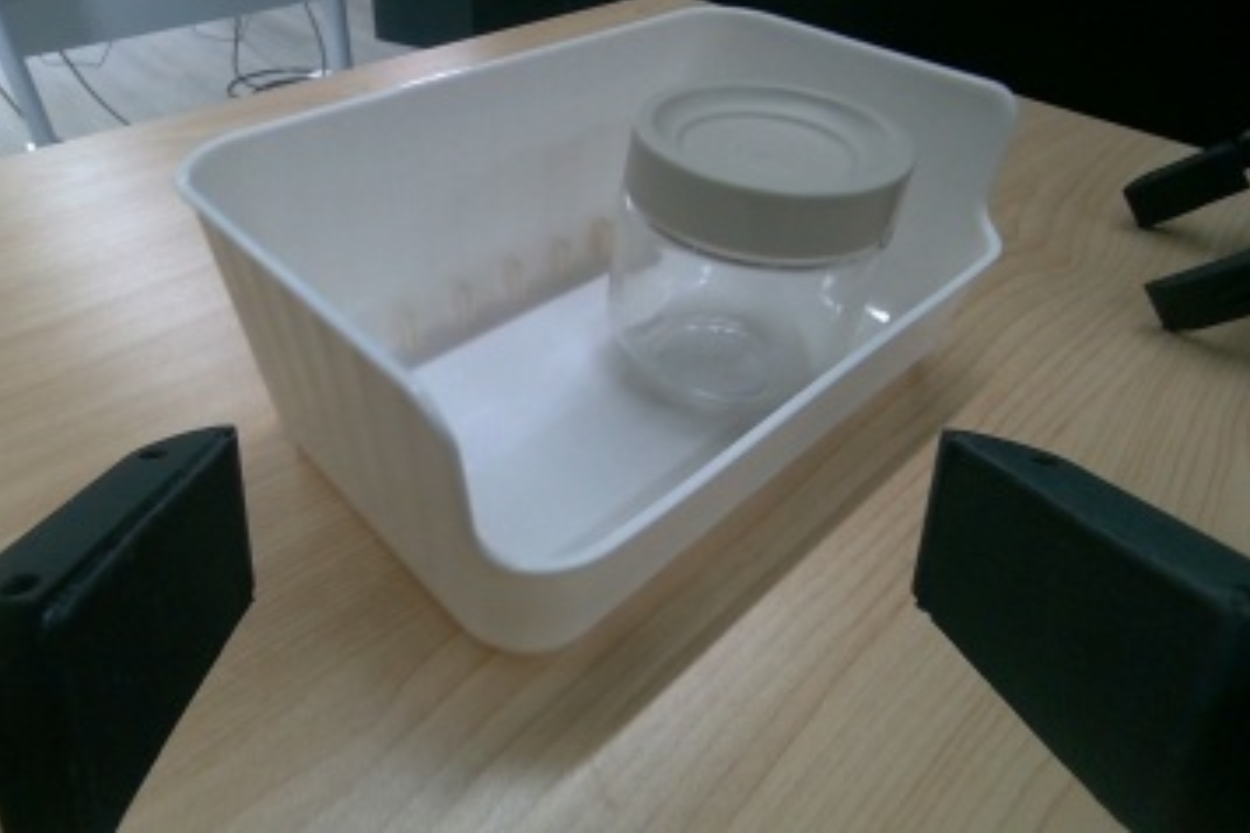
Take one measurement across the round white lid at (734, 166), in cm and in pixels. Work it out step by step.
Real size ≈ 7.1 cm
Opposite edges: (630, 145), (898, 199)
Size in pixels = √((898 − 630)² + (199 − 145)²) = 273 px
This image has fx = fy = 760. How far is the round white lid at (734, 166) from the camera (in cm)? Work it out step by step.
Distance from the camera = focal length × real size ÷ size in pixels = 760 × 7.1 ÷ 273 = 19.8 cm
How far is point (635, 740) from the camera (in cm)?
18.1
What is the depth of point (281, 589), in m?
0.209
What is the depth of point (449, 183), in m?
0.255
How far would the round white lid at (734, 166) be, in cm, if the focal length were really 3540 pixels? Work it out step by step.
Distance from the camera = focal length × real size ÷ size in pixels = 3540 × 7.1 ÷ 273 = 92.1 cm
